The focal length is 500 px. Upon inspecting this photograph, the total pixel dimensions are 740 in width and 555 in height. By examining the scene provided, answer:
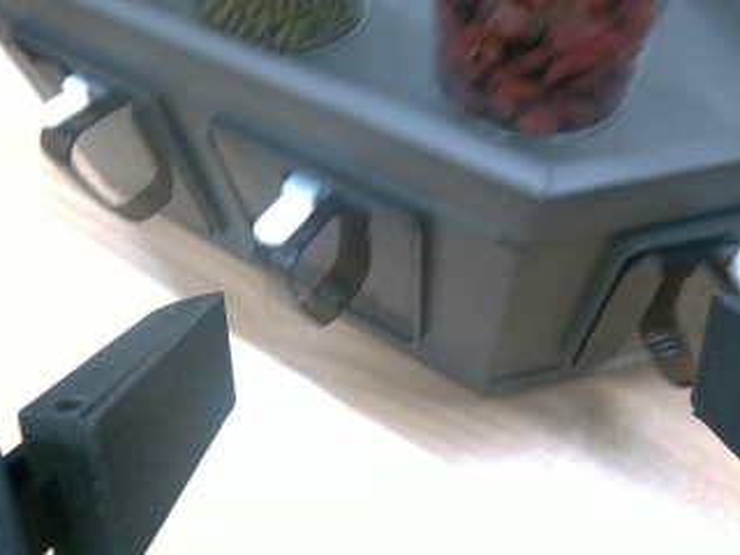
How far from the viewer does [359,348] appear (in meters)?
0.233

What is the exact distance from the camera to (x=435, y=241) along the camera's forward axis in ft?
0.470

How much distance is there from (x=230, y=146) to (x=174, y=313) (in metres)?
0.104

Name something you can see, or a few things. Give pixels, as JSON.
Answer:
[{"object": "red jar", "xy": [546, 56]}]

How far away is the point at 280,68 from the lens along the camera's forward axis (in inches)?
5.67

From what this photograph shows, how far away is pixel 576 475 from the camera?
0.194 metres

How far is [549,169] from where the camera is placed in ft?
0.364

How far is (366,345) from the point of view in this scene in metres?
0.234

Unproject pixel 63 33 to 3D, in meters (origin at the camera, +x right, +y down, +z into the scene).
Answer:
(-0.112, -0.090, 0.196)

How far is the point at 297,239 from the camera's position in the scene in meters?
0.156

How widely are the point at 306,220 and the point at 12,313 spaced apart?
0.187 metres

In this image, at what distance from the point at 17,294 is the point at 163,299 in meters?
0.073

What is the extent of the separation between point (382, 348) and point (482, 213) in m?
0.120

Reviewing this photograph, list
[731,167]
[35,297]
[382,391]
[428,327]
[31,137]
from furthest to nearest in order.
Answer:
[31,137] → [35,297] → [382,391] → [428,327] → [731,167]

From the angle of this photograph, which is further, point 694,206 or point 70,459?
point 694,206

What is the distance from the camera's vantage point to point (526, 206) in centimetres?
11.3

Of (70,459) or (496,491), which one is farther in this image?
(496,491)

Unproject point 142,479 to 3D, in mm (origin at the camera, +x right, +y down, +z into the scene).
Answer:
(-31, 28, 71)
